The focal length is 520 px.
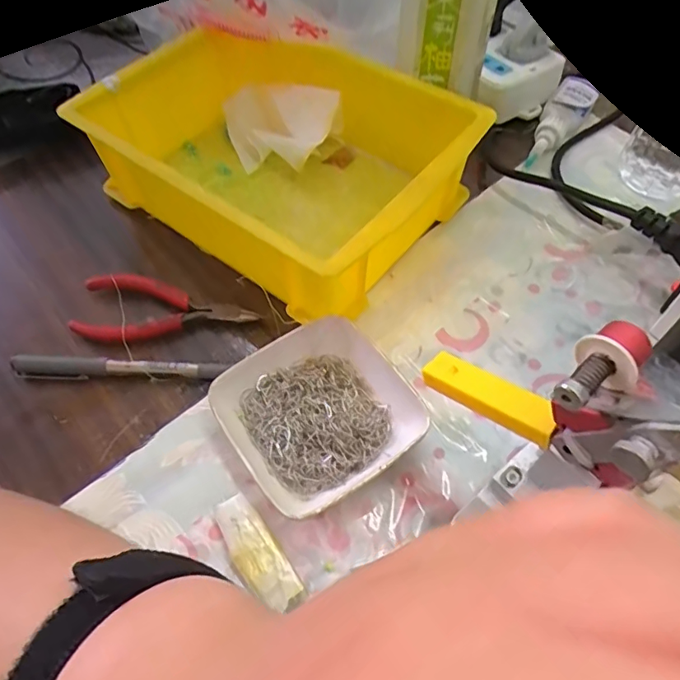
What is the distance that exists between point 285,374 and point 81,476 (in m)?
0.13

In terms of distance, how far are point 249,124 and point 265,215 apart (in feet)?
0.28

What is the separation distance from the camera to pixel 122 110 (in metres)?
0.36

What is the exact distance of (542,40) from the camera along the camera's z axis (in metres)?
0.43

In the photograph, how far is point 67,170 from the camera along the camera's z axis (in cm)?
42.4

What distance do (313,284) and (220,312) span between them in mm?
68

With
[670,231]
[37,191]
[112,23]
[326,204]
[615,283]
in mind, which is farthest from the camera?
[112,23]

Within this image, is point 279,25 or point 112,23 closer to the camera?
point 279,25

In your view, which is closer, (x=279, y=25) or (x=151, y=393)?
(x=151, y=393)

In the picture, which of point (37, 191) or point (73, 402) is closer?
point (73, 402)

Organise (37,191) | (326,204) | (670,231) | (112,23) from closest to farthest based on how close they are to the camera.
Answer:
1. (670,231)
2. (326,204)
3. (37,191)
4. (112,23)

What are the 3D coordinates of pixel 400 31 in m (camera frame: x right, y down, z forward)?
(0.043, -0.220, 0.374)

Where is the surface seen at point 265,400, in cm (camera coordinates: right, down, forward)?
(-4.3, 3.5, 29.8)

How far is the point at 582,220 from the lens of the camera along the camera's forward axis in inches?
15.02

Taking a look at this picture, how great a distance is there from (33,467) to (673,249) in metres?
0.39

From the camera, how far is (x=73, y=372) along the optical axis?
31.9 centimetres

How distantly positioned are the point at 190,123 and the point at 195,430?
0.858ft

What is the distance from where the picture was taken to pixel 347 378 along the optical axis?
0.31m

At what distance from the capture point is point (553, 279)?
35.7cm

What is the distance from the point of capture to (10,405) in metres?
0.32

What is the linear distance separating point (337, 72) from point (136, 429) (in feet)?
0.98

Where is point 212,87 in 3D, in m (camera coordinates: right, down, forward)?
(-0.105, -0.207, 0.429)

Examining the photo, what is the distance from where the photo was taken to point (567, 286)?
353 mm
